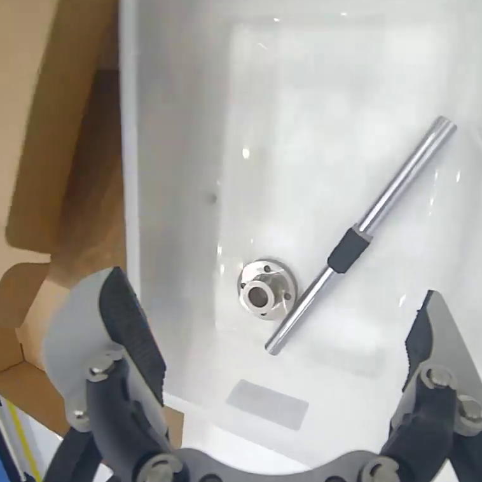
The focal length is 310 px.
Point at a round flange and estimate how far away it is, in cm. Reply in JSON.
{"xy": [267, 285], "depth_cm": 25.9}
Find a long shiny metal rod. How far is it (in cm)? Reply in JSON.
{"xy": [442, 129], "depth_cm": 19.5}
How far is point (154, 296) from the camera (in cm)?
24.3
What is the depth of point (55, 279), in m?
0.274
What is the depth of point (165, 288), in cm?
25.5
